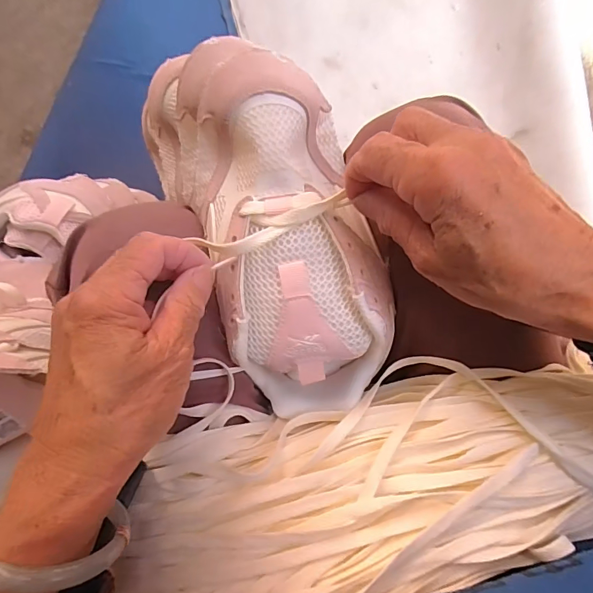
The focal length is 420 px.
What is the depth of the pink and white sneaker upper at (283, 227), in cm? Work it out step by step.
Endpoints: (207, 40), (343, 409)
Real size ≈ 24.6 cm
Size in pixels = √((343 − 207)² + (409 − 40)²) = 393 px
Depth = focal length × real size ÷ size in pixels = 420 × 24.6 ÷ 393 = 26.3 cm
